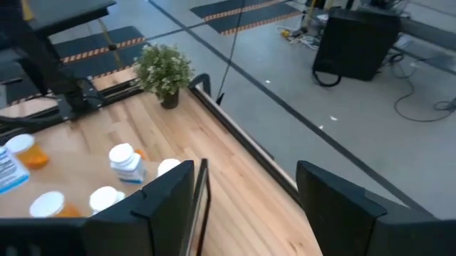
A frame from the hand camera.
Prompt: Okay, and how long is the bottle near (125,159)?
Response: 8.5 cm.

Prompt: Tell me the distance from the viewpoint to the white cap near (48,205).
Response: 35.5 cm.

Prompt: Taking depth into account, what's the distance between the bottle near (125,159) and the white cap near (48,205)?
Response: 12.9 cm.

